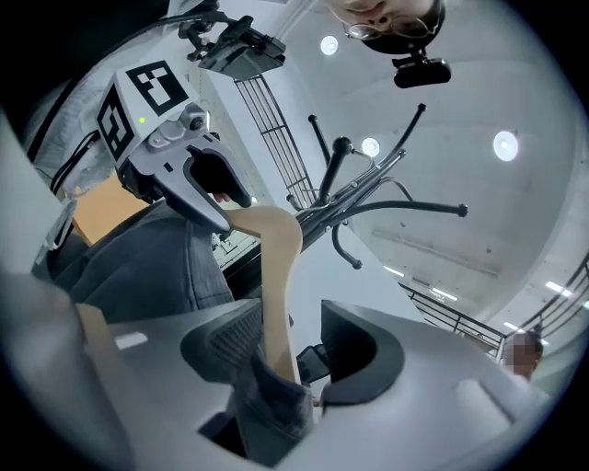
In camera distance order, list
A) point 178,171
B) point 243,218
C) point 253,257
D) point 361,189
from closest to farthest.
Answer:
point 178,171
point 243,218
point 253,257
point 361,189

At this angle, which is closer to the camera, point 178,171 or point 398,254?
point 178,171

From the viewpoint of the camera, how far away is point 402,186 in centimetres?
33.7

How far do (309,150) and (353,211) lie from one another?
451.0 cm

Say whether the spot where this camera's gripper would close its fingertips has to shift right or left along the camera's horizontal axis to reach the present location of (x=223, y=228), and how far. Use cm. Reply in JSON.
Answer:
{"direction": "left", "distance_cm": 6.9}

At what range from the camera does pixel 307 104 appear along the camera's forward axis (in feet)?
10.296

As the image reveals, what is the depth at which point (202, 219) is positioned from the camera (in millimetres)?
127

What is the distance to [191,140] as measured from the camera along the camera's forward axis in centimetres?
12.2

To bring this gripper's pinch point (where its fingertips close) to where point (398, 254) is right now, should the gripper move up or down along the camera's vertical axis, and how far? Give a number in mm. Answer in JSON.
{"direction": "down", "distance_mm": 828}

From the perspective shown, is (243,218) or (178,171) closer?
(178,171)

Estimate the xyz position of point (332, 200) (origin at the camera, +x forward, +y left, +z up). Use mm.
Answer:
(233, -69, 57)

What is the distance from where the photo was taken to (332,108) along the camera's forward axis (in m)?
3.136

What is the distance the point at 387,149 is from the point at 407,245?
11.282 feet

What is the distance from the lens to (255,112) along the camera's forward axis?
291.2cm

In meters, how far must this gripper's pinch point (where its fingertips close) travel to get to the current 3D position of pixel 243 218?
0.107

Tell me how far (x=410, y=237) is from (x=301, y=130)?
5.173 metres

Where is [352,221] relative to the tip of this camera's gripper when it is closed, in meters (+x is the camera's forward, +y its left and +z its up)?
(5.062, -2.298, 0.496)

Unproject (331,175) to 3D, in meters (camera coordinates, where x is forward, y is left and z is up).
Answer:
(0.161, -0.047, 0.071)

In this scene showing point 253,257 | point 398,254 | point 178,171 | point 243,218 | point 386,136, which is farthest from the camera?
point 398,254

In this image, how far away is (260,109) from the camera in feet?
9.463

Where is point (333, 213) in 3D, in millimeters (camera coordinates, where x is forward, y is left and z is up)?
(231, -69, 32)

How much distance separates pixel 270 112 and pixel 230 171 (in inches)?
167.78

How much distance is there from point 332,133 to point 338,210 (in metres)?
4.741

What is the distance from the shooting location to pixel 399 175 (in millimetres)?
3416

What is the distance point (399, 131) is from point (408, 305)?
418.1 cm

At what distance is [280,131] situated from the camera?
3373mm

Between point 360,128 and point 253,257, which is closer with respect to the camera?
point 253,257
